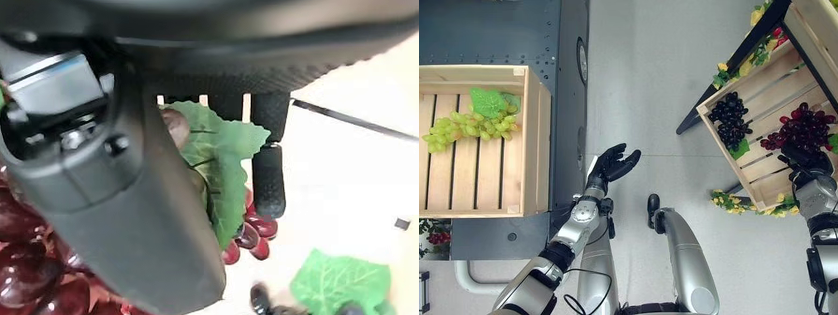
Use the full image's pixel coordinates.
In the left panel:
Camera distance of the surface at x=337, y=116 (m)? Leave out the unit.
0.245
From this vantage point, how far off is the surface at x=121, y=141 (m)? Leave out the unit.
0.051
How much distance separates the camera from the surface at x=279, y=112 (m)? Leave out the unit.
0.135
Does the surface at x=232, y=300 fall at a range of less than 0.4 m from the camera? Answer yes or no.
yes
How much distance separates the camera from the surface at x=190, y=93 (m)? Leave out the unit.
0.079
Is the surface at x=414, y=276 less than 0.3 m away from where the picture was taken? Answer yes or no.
yes
